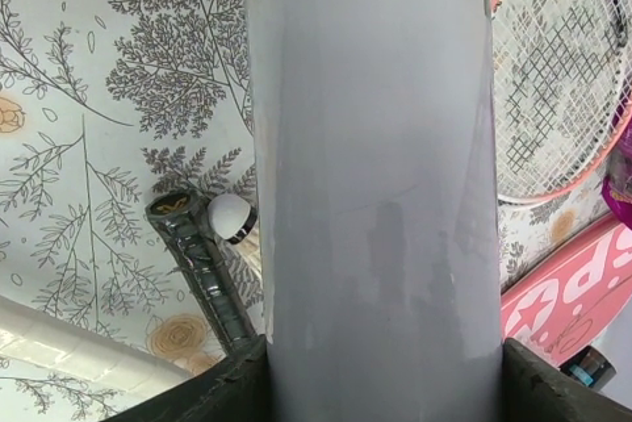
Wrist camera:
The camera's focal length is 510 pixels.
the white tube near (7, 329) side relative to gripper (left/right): left
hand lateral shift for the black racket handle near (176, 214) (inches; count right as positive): -5
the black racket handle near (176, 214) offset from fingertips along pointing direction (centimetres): 12
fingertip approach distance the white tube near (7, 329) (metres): 0.05
